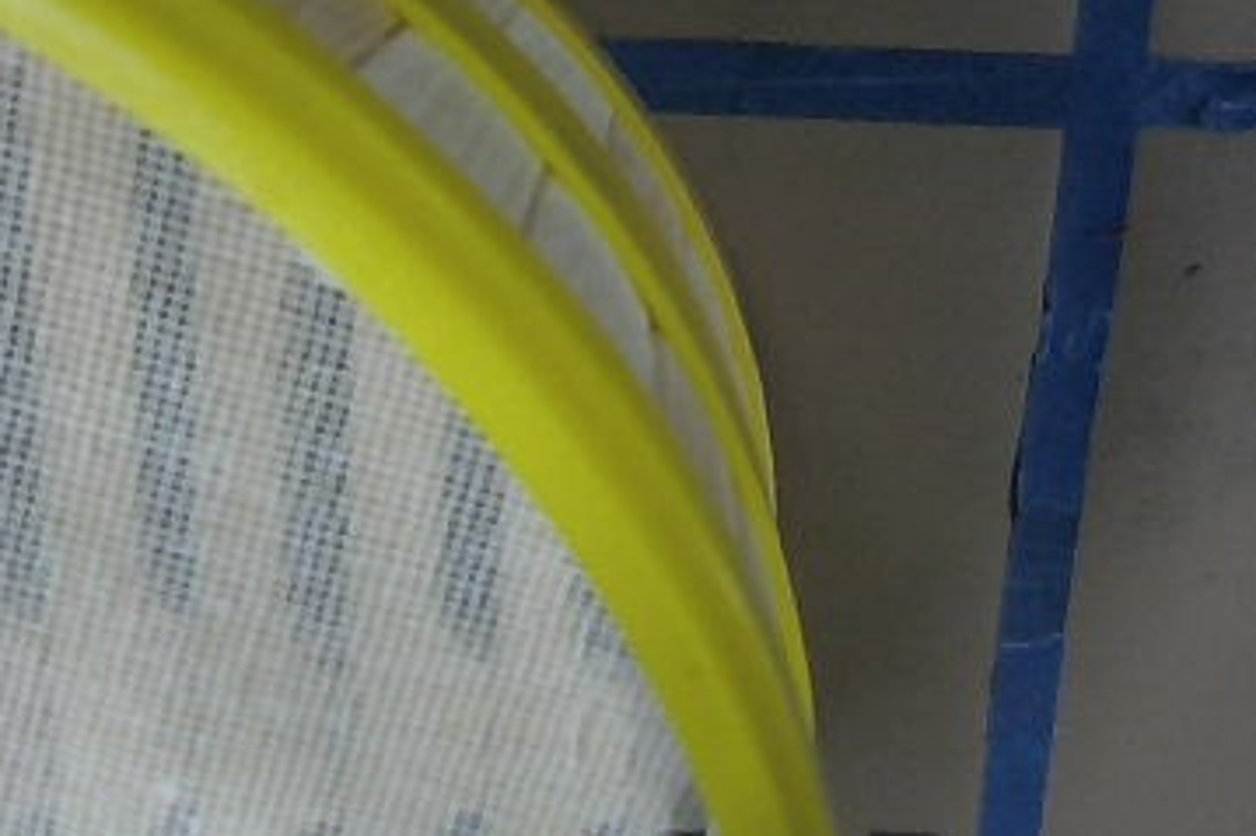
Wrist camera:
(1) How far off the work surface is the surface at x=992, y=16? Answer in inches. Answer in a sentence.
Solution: Its height is 0.0 inches.
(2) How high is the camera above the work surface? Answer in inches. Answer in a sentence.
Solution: The camera is at 8.6 inches.
